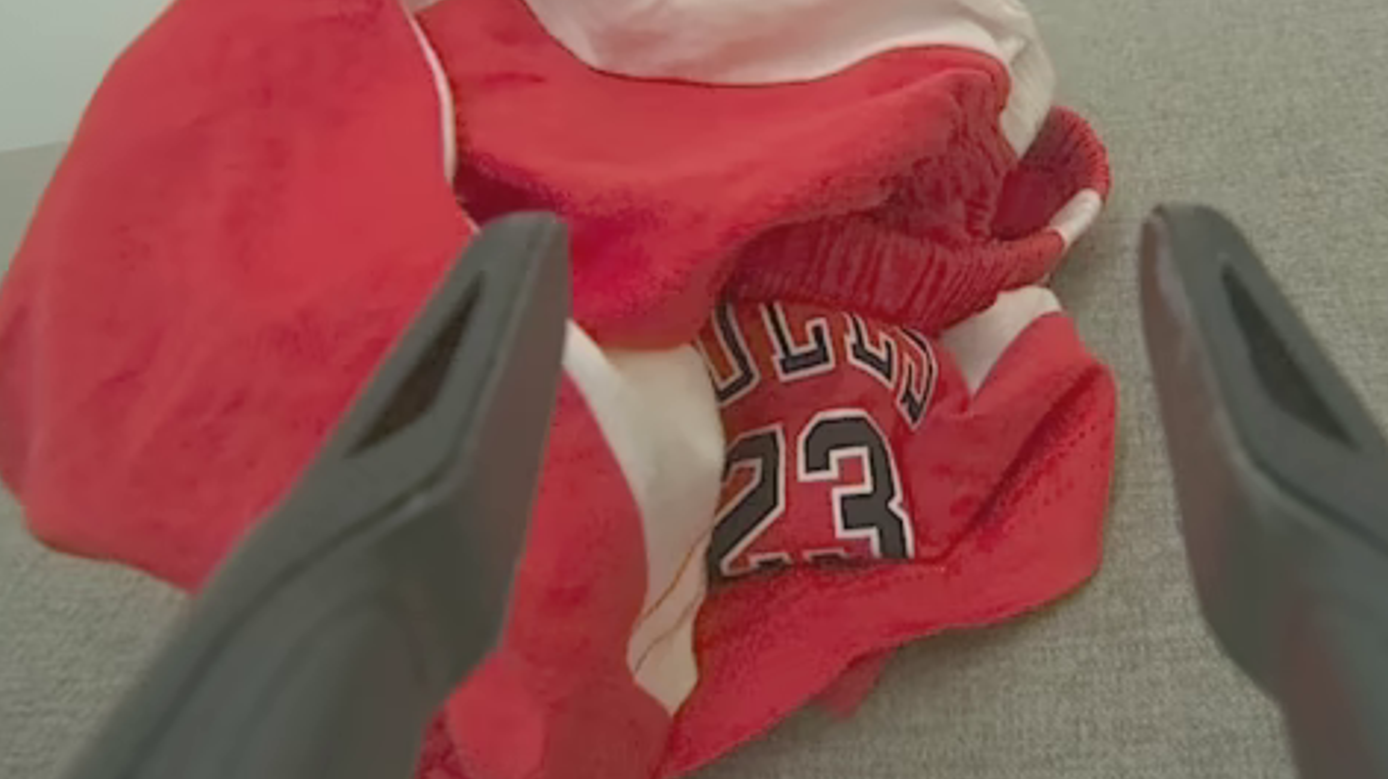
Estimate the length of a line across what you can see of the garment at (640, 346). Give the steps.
Real size ≈ 15.0 cm
Endpoints: (161, 17), (1024, 610)
Size in the image = √((1024 - 161)² + (610 - 17)²) = 1047 px
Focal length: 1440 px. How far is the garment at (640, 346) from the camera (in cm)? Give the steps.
Depth = focal length × real size / size in the image = 1440 × 15.0 / 1047 = 20.6 cm
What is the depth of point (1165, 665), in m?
0.210
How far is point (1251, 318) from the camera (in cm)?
9.8
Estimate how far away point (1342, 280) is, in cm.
27.0
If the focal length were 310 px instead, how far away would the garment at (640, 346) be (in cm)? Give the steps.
Depth = focal length × real size / size in the image = 310 × 15.0 / 1047 = 4.4 cm
